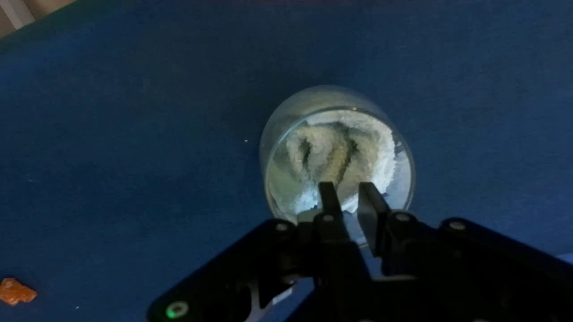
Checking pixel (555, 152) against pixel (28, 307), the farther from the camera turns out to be pixel (28, 307).
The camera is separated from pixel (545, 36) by 23 cm.
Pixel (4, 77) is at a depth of 25 cm.
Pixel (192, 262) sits 30 cm from the camera.
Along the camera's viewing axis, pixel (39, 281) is 31 cm out.
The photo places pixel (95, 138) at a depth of 27 cm.
